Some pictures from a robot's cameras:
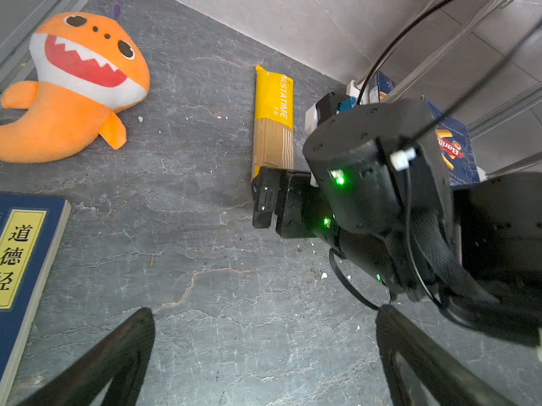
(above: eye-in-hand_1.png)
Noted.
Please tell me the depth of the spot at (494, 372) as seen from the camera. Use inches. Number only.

18.2

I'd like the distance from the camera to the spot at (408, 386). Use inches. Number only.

3.3

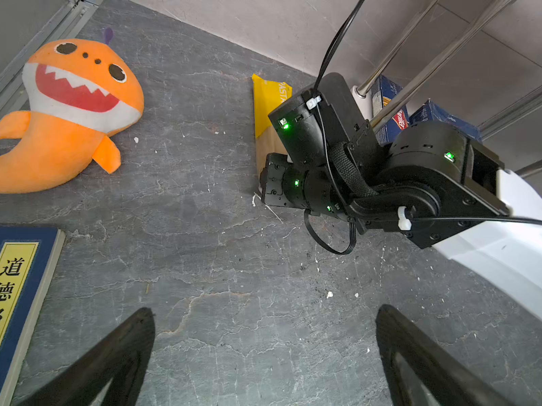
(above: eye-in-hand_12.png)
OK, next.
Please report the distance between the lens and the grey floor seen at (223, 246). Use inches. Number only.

13.2

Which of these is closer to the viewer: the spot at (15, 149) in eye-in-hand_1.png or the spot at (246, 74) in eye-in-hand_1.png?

spot at (15, 149) in eye-in-hand_1.png

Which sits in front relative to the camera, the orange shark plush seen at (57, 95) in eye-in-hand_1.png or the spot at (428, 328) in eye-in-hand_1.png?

orange shark plush seen at (57, 95) in eye-in-hand_1.png

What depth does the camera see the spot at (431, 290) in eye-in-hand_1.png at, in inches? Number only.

5.6

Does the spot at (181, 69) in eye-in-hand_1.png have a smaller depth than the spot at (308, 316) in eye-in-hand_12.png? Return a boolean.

false

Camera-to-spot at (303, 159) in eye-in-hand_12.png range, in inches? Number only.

8.2

